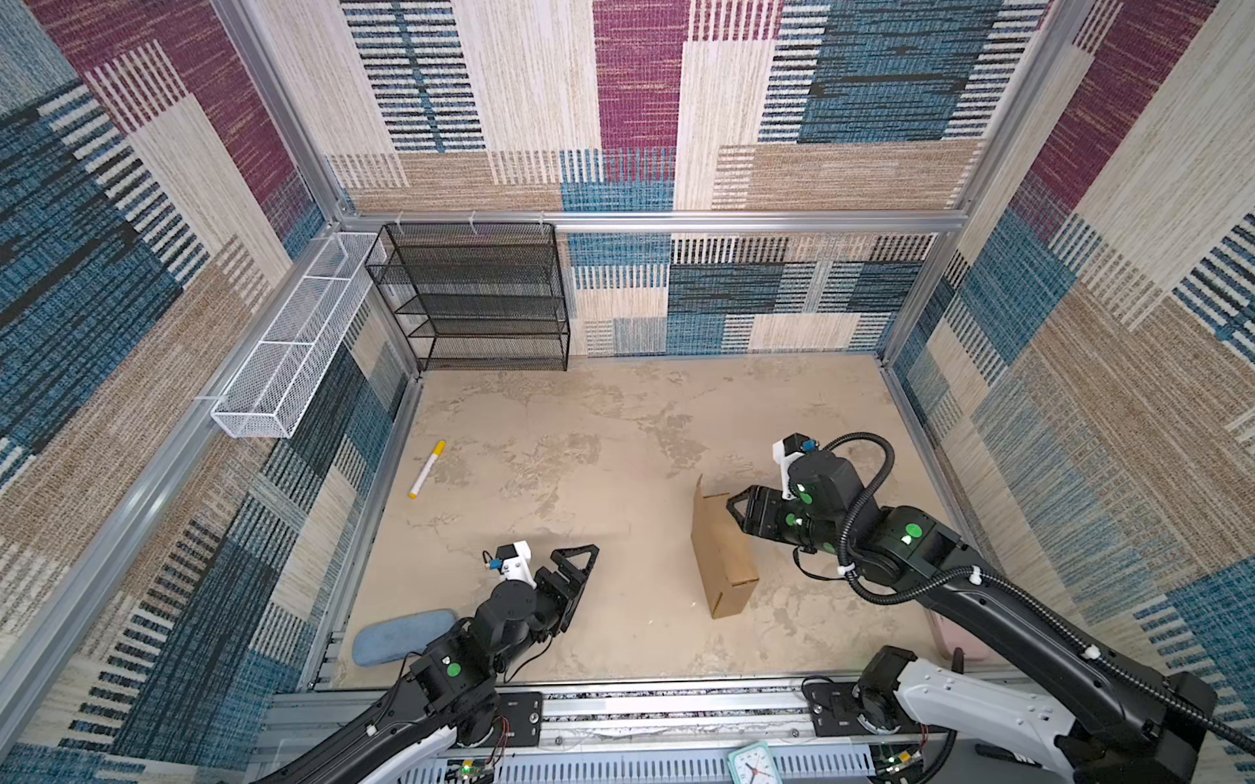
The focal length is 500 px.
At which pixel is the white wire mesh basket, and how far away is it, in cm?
(273, 389), 71.8 cm
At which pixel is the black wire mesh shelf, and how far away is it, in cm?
(469, 295), 112.6 cm
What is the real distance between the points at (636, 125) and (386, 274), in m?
0.530
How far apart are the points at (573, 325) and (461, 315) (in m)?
0.263
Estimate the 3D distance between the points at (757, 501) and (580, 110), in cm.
69.2
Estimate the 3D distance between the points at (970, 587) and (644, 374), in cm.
84.4
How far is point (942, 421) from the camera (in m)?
1.088
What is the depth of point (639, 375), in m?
1.212
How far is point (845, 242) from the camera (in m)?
1.057
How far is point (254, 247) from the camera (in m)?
0.752
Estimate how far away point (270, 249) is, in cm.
78.7
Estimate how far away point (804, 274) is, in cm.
111.7
